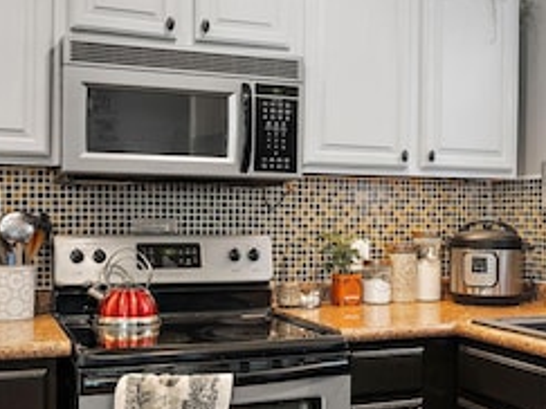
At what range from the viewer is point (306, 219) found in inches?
116

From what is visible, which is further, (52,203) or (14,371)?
(52,203)

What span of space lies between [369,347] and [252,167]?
0.68 m

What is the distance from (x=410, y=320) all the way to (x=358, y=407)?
39 centimetres

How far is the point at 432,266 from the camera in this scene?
3.00 meters

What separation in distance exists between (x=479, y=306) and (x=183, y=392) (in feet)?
4.62

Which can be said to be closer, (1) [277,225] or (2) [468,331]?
(2) [468,331]

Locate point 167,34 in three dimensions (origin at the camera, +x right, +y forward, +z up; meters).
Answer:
(-0.34, 2.41, 0.55)

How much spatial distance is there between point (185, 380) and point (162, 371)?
2.6 inches

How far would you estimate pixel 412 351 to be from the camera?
230cm

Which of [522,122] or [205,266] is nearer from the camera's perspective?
[205,266]

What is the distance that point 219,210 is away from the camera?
9.17 feet

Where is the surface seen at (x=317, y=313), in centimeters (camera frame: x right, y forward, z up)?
(16, 269, -39)

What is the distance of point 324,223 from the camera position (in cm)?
299

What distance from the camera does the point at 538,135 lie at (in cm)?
304

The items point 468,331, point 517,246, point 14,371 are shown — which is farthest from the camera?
point 517,246

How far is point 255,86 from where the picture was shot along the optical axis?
7.92 ft

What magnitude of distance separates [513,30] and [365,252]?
1.05 metres

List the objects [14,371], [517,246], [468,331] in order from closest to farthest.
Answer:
1. [14,371]
2. [468,331]
3. [517,246]

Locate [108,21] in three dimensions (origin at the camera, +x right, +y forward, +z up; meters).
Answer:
(-0.52, 2.35, 0.58)

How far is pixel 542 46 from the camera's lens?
9.99ft

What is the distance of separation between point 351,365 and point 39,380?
890mm

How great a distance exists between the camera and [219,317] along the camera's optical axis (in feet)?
8.53
